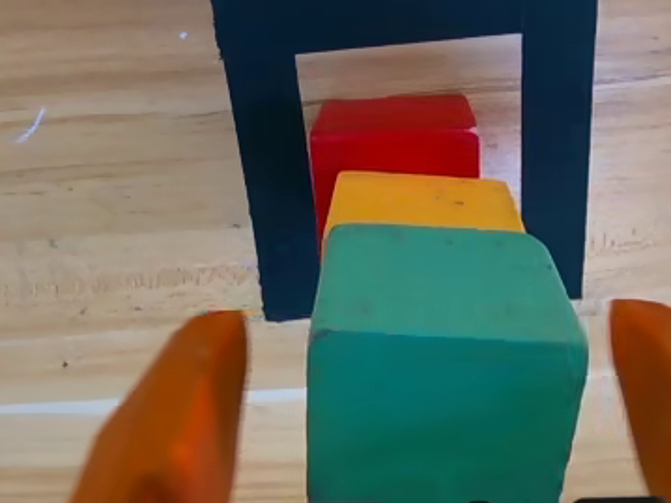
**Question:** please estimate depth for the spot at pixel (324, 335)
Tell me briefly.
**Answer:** 10.5 cm or so.

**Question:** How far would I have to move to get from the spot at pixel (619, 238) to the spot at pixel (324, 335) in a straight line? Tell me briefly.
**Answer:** Somewhere around 14.7 cm.

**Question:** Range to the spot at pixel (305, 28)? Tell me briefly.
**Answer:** 20.4 cm from the camera.

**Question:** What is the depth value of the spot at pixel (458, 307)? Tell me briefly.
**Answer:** The depth is 11.1 cm.

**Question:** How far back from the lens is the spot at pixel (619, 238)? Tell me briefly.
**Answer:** It's roughly 22.1 cm from the lens.

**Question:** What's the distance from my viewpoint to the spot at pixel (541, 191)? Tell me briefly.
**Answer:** The depth is 21.7 cm.

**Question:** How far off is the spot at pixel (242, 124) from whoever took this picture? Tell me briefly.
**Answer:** Its depth is about 21.6 cm.

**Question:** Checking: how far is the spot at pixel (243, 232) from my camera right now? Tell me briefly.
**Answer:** I'd say 22.9 cm.

